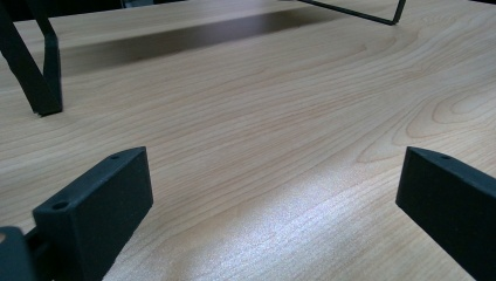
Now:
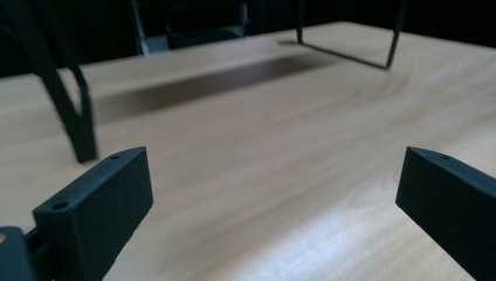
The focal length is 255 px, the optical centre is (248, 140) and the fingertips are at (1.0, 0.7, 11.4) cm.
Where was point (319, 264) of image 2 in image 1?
[322, 224]
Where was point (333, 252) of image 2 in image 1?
[339, 211]
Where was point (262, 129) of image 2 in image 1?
[256, 83]
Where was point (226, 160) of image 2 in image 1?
[214, 114]
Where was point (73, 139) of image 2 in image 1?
[32, 93]
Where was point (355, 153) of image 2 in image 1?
[362, 107]
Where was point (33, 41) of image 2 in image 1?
out of view
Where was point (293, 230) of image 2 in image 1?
[291, 187]
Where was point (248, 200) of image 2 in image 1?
[239, 156]
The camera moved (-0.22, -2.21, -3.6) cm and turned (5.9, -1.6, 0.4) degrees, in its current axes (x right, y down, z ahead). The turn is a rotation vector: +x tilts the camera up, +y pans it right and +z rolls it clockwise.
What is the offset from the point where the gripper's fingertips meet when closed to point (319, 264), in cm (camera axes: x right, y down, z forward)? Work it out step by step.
Match in image 1: (322, 224)
Lens distortion: small
Corrected for the turn = (322, 224) rotated by (-5.9, 1.6, -0.4) degrees = (334, 255)
Disparity in x = 334 − 319 = 15 px
Pixels from centre = 334 − 248 = 86 px
Depth = (focal length × move right − pixels from centre × move ahead) ÷ disparity = (255 × (-0.22) − 86 × (-3.6)) ÷ 15 = (-56.1 − (-309.6)) ÷ 15 = 253.5 ÷ 15 = 16.9 cm
Right of the camera = (x − centre x) × depth ÷ focal length = (319 − 248) × 16.9 ÷ 255 = 4.7 cm
Down from the camera = (y − centre y) × depth ÷ focal length = (264 − 140) × 16.9 ÷ 255 = 8.2 cm
Offset = (right, down, depth) − fingertips = (4.7, 8.2, 16.9) − (1.0, 0.7, 11.4) = (3.7, 7.5, 5.5) cm
Between the fingers? no
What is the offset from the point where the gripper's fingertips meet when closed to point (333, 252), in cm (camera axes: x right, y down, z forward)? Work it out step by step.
Match in image 1: (339, 211)
Lens distortion: small
Corrected for the turn = (339, 211) rotated by (-5.9, 1.6, -0.4) degrees = (351, 240)
Disparity in x = 351 − 333 = 18 px
Pixels from centre = 351 − 248 = 103 px
Depth = (focal length × move right − pixels from centre × move ahead) ÷ disparity = (255 × (-0.22) − 103 × (-3.6)) ÷ 18 = (-56.1 − (-370.8)) ÷ 18 = 314.7 ÷ 18 = 17.5 cm
Right of the camera = (x − centre x) × depth ÷ focal length = (333 − 248) × 17.5 ÷ 255 = 5.8 cm
Down from the camera = (y − centre y) × depth ÷ focal length = (252 − 140) × 17.5 ÷ 255 = 7.7 cm
Offset = (right, down, depth) − fingertips = (5.8, 7.7, 17.5) − (1.0, 0.7, 11.4) = (4.8, 7.0, 6.1) cm
Between the fingers? no
